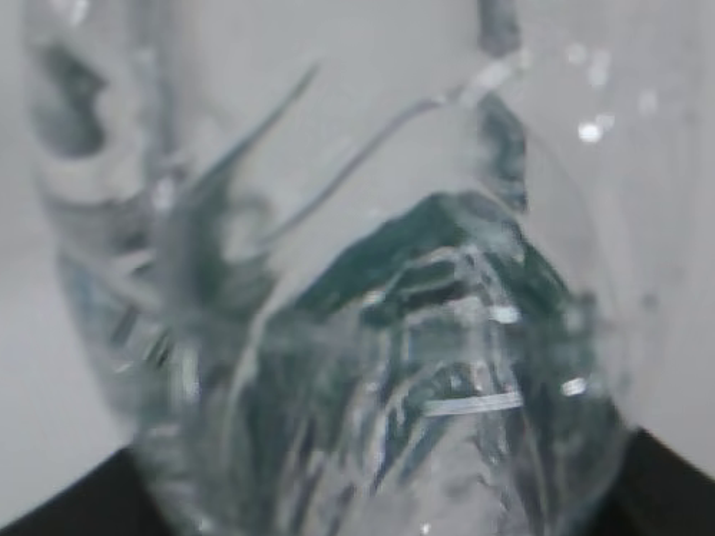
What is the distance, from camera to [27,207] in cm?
30.6

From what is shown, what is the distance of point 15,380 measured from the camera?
32.8 centimetres

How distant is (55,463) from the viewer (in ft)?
1.189

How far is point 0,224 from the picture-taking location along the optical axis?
11.76 inches

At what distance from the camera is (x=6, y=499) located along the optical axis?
1.126 ft

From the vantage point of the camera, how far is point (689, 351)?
318 mm

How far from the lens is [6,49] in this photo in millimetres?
276

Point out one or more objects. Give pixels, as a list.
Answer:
- clear ribbed bottle [358,258]
